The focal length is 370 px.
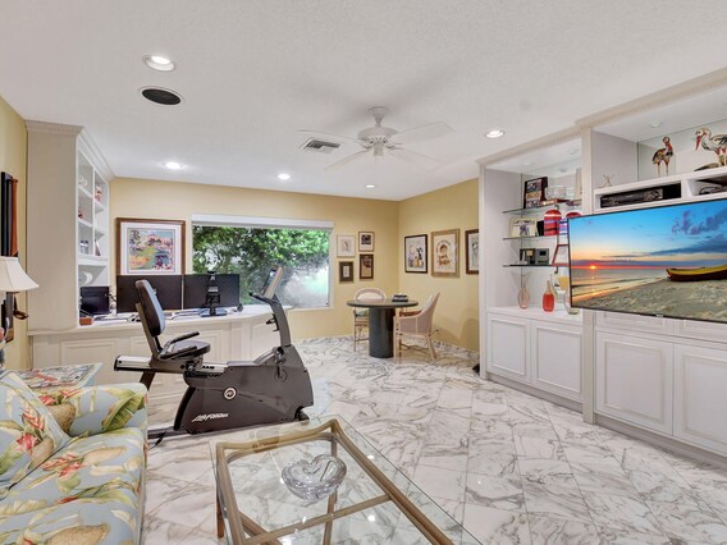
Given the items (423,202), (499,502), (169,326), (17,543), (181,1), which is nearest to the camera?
(17,543)

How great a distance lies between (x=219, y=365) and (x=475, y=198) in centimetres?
386

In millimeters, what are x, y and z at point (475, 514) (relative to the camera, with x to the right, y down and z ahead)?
(583, 1260, 1932)

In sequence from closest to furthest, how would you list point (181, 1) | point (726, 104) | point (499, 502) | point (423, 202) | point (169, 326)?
point (181, 1), point (499, 502), point (726, 104), point (169, 326), point (423, 202)

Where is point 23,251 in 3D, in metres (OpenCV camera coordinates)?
(-2.71, -0.17, 2.99)

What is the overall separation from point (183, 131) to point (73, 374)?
207 cm

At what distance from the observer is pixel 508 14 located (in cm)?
173

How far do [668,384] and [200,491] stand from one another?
3090 millimetres

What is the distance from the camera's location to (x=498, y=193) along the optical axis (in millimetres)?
4232

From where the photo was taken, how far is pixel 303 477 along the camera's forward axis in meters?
1.65

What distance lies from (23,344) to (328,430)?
8.89ft

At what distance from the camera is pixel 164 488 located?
2181mm

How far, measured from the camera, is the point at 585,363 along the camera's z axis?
9.98 feet

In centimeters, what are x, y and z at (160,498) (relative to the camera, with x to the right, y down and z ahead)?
(-113, 126, 208)

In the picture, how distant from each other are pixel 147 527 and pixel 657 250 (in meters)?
3.34

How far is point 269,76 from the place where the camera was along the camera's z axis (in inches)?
90.5

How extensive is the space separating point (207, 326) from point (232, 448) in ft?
6.66

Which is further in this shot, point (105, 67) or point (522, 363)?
point (522, 363)

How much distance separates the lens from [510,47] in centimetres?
199

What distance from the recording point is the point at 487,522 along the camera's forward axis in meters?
1.87

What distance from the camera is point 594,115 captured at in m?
2.87

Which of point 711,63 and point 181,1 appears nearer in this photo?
point 181,1
